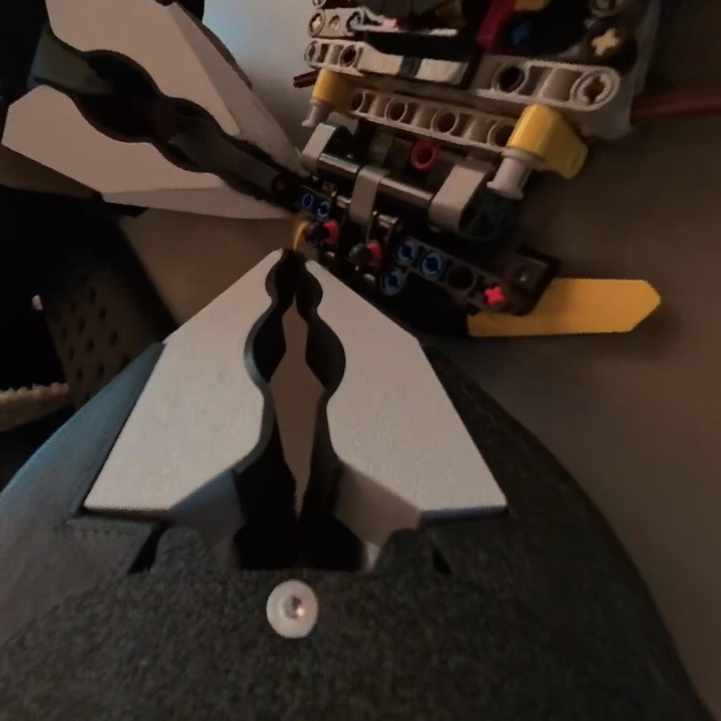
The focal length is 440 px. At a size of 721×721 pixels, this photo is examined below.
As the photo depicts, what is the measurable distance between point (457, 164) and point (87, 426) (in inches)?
3.61

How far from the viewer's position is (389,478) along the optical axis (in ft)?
0.237

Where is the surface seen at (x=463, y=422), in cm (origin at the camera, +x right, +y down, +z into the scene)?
(1.7, 1.0, 8.3)

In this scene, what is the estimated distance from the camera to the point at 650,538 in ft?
0.339

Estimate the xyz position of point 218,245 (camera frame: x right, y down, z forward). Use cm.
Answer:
(-6.9, -5.6, 19.5)

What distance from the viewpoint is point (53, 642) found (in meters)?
0.047

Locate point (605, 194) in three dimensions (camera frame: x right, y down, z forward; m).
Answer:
(0.054, -0.038, 0.103)

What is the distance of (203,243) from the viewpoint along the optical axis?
0.666 feet

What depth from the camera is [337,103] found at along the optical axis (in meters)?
0.115

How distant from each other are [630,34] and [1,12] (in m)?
0.171

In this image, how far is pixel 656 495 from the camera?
102mm

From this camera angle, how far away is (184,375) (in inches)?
3.33

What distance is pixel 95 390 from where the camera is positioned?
23.7 centimetres

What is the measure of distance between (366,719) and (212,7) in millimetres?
270

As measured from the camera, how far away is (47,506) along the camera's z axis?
6.2 cm
